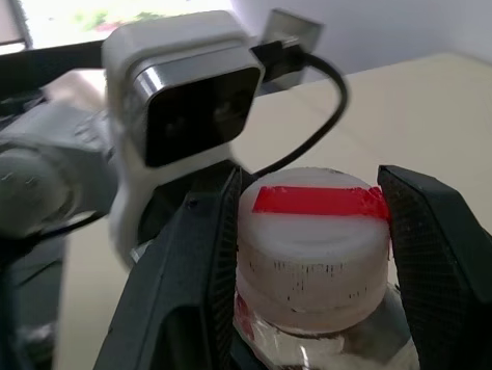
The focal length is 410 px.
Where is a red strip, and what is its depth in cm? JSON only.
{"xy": [328, 202], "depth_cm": 9.4}
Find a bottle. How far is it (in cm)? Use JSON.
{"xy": [319, 312], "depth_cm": 9.3}
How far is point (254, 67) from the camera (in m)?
0.138
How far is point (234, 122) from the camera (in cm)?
15.5
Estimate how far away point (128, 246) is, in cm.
17.3
